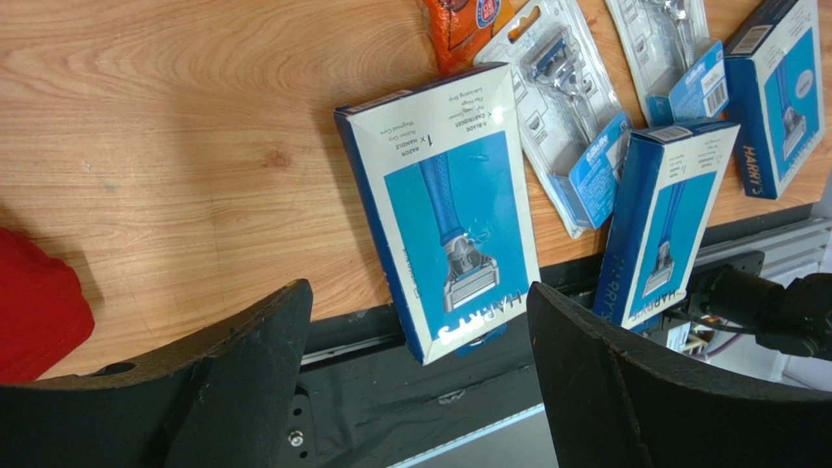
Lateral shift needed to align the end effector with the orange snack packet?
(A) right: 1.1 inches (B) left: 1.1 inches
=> A
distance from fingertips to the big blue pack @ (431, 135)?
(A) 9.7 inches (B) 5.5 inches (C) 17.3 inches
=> B
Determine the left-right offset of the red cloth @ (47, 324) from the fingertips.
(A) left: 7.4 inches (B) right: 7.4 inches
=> A
